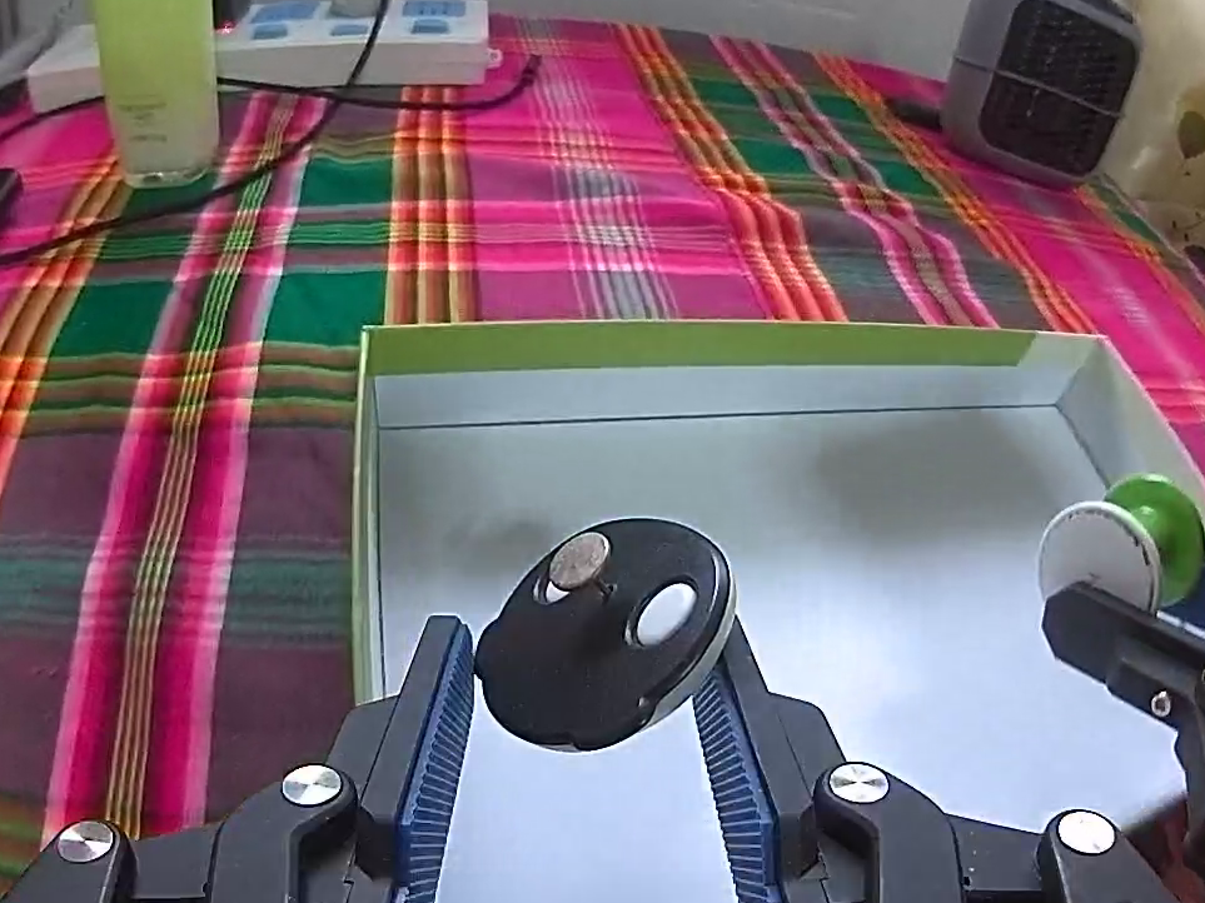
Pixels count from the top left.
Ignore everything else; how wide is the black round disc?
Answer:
3.9 cm
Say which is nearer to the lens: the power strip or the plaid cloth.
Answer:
the plaid cloth
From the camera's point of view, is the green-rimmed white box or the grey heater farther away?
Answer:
the grey heater
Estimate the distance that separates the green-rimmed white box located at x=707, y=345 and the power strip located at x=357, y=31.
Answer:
26.7 cm
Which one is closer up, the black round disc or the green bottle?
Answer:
the black round disc
